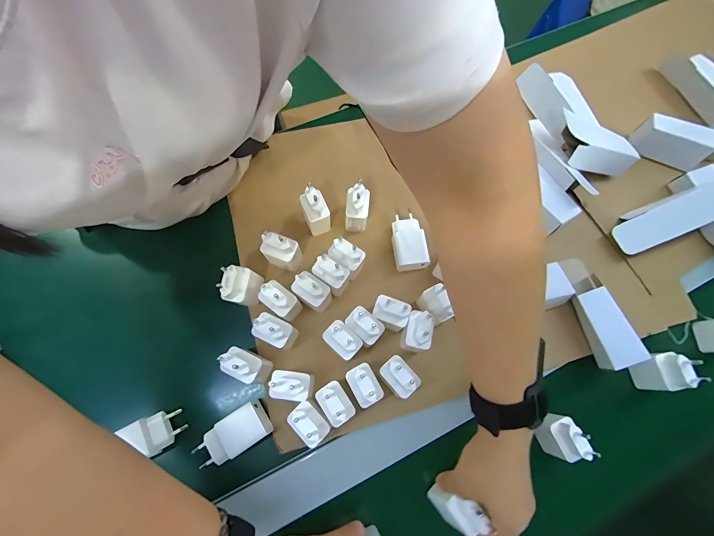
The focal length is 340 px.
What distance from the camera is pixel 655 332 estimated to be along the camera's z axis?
0.42 metres

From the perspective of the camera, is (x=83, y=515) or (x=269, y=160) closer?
(x=83, y=515)

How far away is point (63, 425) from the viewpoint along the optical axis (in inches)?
9.56

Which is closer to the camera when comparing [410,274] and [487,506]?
[487,506]

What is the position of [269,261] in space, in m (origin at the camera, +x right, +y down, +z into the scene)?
(-0.109, -0.008, 0.422)

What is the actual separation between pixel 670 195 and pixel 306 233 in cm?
50.9

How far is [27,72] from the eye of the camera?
13.3 centimetres

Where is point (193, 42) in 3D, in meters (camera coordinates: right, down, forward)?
(-0.076, -0.105, 0.157)

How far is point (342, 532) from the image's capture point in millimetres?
320

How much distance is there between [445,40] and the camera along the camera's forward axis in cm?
15.1

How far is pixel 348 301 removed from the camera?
1.401 ft

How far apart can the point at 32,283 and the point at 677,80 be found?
2.971 ft

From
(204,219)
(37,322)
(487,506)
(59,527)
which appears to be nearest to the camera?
(59,527)

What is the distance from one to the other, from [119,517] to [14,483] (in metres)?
0.07

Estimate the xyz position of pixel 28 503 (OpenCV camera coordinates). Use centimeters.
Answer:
(-20.7, 14.9, 21.3)

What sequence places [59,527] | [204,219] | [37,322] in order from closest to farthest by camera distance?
[59,527] → [37,322] → [204,219]

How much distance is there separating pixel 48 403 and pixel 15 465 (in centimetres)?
4.2

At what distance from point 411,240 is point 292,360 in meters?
0.20

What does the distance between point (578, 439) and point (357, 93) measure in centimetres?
37.7

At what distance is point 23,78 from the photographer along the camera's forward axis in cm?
13.3

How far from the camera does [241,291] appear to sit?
1.222 feet

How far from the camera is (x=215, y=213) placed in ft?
1.47

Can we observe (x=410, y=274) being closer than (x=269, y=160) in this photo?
Yes
